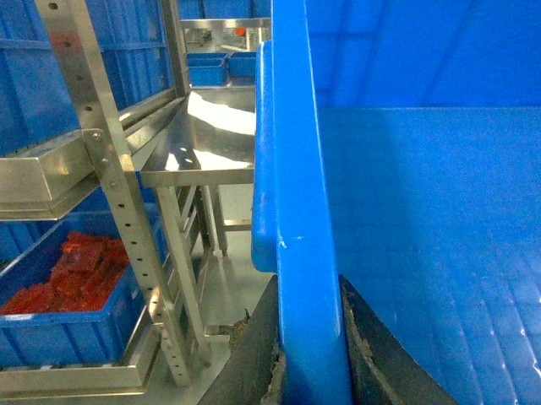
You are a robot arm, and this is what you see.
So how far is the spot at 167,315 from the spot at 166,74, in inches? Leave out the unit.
29.2
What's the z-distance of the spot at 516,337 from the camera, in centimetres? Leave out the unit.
22.5
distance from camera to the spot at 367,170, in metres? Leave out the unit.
0.292
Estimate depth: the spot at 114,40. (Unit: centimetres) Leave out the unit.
83.0
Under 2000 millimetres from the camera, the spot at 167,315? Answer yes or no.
Yes
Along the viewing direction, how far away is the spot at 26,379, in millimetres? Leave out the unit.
793
